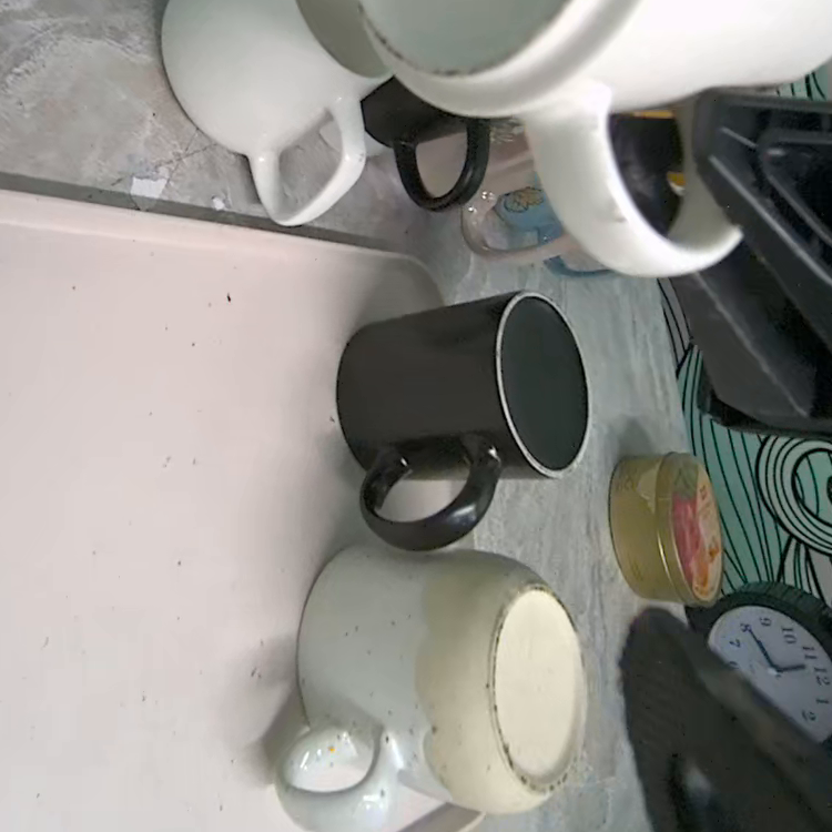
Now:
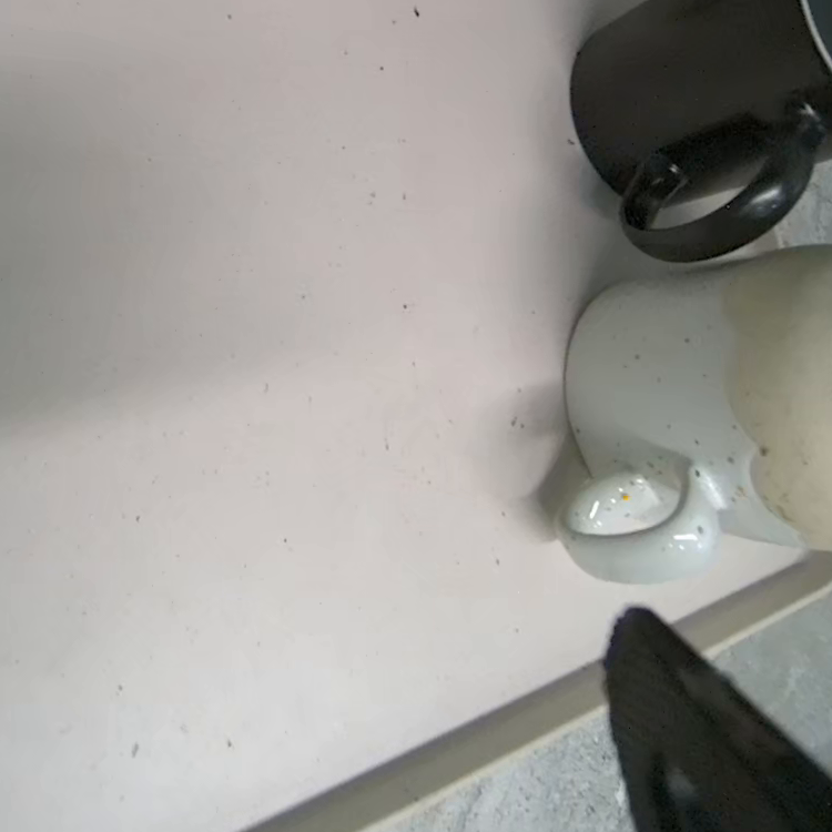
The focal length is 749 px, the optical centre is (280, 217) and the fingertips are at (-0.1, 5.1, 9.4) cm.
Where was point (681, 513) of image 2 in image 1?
[371, 777]
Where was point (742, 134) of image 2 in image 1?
[452, 450]
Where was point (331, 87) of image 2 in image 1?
[149, 359]
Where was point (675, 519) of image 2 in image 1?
[365, 782]
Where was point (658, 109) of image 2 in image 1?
[398, 412]
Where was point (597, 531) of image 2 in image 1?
[305, 786]
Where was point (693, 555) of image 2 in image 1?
[376, 814]
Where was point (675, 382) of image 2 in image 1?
[380, 657]
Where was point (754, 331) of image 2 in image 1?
[439, 627]
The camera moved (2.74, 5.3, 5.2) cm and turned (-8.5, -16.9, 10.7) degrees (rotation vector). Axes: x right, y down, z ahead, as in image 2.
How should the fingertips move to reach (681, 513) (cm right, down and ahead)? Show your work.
Match in image 1: (371, 777)
Lens distortion: small, but non-square pixels can throw off triangulation
Estimated depth ≈ 22.3 cm
Right of the camera ≈ 12.0 cm
Down from the camera ≈ 8.2 cm
Offset = (right, down, depth) − fingertips = (12.0, 8.2, 22.3) − (-0.1, 5.1, 9.4) = (12.1, 3.1, 12.9) cm
If I closed now, would that point be between the fingertips? no
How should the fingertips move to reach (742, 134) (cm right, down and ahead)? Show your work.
Match in image 1: (452, 450)
Lens distortion: small, but non-square pixels can throw off triangulation
Estimated depth ≈ 25.9 cm
Right of the camera ≈ 16.1 cm
Down from the camera ≈ -2.7 cm
Offset = (right, down, depth) − fingertips = (16.1, -2.7, 25.9) − (-0.1, 5.1, 9.4) = (16.2, -7.8, 16.5) cm
If I closed now, would that point be between the fingertips? no
